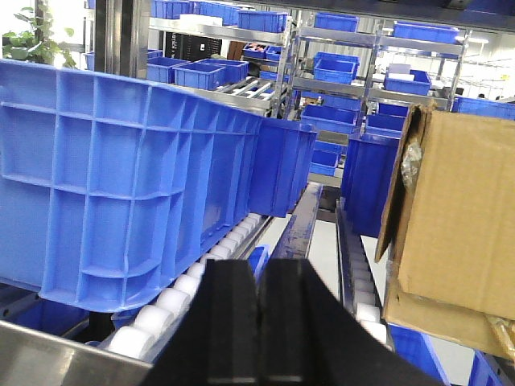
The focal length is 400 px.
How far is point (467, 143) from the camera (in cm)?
36.1
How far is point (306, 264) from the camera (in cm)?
11.0
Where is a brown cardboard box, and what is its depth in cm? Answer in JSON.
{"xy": [451, 218], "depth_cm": 36.7}
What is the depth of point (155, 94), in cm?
29.2
